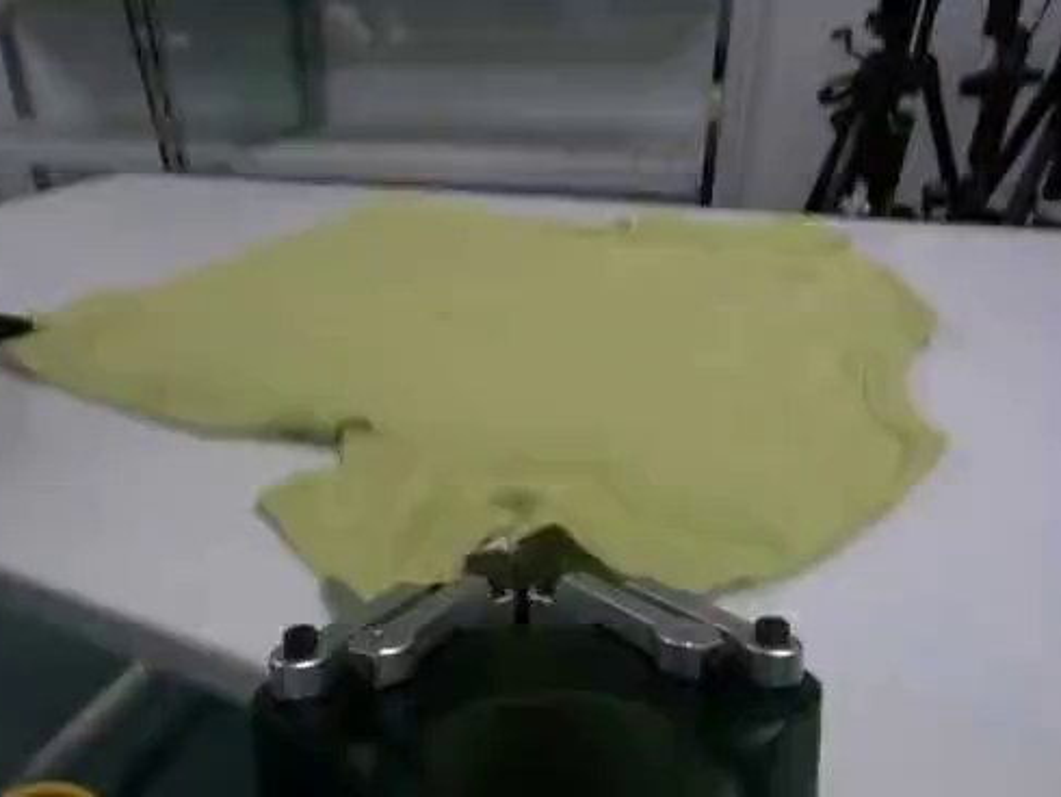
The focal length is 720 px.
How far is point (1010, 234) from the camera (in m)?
0.57
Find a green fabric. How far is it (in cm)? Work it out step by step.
Location: (624, 380)
Edge pixels: (103, 402), (904, 387)
Size in the image = sqrt((904 - 103)^2 + (402 - 387)^2) = 801 px
Physical size: about 41.0 cm
Depth = focal length * physical size / size in the image = 720 * 41.0 / 801 = 36.9 cm
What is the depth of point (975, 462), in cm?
30.5
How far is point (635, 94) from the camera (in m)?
1.42
